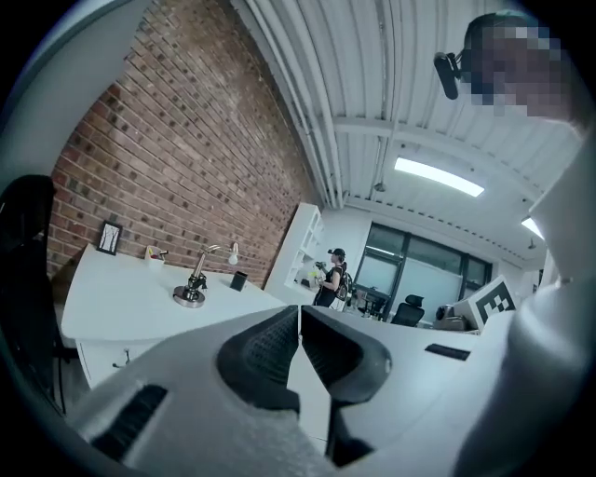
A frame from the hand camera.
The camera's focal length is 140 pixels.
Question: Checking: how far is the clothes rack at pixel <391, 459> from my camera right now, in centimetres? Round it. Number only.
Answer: not visible

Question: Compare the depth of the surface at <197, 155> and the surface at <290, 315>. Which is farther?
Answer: surface at <197, 155>

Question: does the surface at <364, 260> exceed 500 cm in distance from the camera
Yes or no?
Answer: no

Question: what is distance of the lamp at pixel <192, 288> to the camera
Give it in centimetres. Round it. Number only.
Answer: 51

